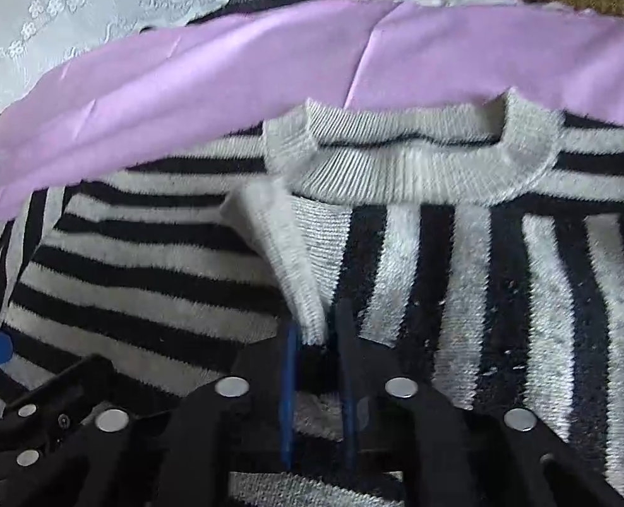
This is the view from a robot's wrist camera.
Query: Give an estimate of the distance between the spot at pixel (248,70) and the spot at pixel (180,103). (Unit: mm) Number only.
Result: 62
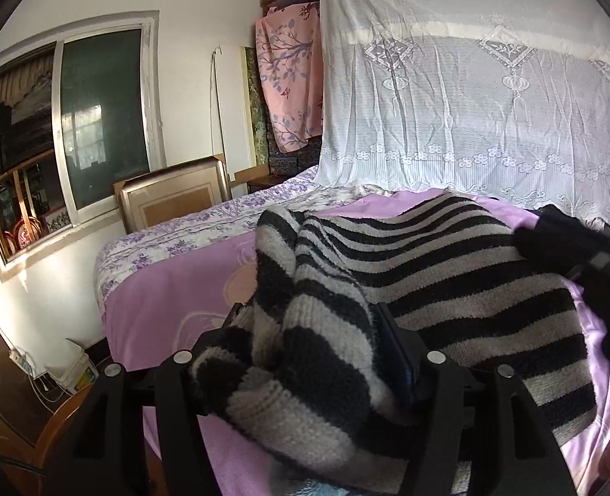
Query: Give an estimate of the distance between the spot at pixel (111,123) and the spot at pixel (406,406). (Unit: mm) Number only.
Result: 1565
